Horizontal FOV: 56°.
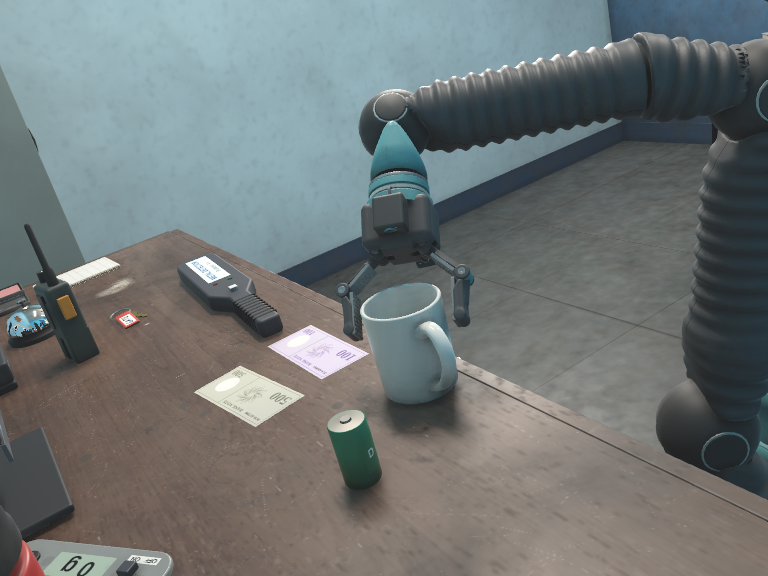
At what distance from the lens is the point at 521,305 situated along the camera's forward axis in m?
2.76

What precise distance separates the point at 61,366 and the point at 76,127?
211.3 centimetres

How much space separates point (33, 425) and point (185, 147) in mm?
2386

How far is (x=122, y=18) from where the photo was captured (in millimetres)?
2849

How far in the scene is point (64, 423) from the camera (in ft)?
2.78

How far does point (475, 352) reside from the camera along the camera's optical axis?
2518mm

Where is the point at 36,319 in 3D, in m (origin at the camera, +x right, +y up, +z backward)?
(-0.542, -0.049, -1.127)

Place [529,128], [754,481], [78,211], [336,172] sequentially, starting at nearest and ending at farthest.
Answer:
[529,128] < [754,481] < [78,211] < [336,172]

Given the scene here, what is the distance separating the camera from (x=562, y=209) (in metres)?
3.63

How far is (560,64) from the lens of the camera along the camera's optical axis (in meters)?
0.74

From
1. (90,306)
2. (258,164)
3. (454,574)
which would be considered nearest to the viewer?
(454,574)

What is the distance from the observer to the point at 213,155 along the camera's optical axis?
315.3cm

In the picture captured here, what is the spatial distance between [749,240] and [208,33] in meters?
2.72

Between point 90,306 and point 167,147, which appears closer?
point 90,306

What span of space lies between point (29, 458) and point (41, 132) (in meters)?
2.36

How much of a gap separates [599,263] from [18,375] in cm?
238.0

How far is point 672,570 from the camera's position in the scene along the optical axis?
0.45 m

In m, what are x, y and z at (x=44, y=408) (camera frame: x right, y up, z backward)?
(-0.422, -0.150, -0.898)

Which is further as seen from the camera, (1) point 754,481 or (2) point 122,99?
(2) point 122,99

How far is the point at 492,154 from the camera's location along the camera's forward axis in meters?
3.98

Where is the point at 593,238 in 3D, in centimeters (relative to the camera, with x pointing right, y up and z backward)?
(92.5, 21.9, -319.2)

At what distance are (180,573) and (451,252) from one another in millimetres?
2966

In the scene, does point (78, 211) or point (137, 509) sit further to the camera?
point (78, 211)
